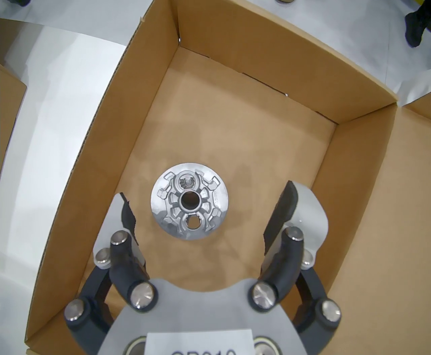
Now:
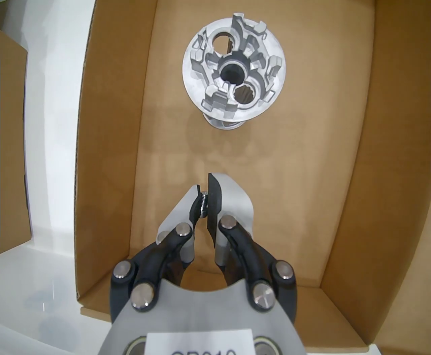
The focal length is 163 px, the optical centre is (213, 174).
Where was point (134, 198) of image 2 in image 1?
[91, 245]
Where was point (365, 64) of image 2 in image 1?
[311, 178]
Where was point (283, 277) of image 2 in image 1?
on the gripper
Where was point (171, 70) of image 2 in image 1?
[155, 144]
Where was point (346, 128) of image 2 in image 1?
hidden
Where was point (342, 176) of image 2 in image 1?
hidden
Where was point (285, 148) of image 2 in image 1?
[233, 230]
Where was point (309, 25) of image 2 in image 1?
[276, 138]
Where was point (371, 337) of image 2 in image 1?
out of view
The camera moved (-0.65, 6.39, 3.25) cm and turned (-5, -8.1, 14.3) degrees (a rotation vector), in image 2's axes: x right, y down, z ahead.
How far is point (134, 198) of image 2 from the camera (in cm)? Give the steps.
Match in image 1: (91, 245)
Lens distortion: small
With the camera's turn undone = (91, 245) rotated by (5, 8.1, -14.3) degrees = (144, 246)
Parallax in y = 246 - 198 = 48 px
Pixels from centre = 246 - 174 = 72 px
Depth = (focal length * move down - pixels from centre * move ahead) / parallax = (163 * 6.39 - 72 * 3.25) / 48 = (1041.57 - 234) / 48 = 807.57 / 48 = 16.8 cm
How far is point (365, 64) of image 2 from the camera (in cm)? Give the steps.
Match in image 1: (311, 178)
Lens distortion: too large to triangulate
Depth by eye: about 14.3 cm
